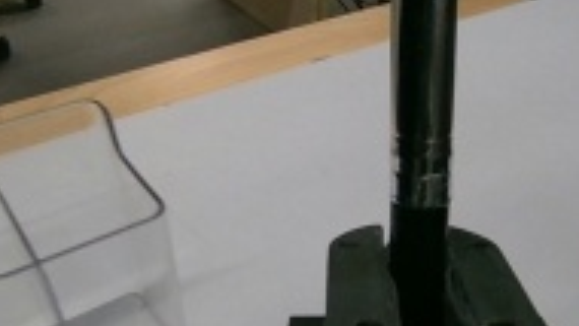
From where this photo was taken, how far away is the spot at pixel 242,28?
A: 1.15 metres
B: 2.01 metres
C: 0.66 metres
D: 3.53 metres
B: 2.01 metres
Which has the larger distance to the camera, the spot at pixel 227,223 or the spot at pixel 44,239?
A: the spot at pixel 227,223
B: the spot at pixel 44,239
A: the spot at pixel 227,223
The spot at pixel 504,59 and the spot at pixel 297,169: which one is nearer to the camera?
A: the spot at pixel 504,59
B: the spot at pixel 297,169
B: the spot at pixel 297,169
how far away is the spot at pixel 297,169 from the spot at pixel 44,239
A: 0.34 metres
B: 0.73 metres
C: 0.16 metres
C: 0.16 metres
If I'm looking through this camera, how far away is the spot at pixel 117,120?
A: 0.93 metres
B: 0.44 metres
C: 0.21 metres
B: 0.44 metres
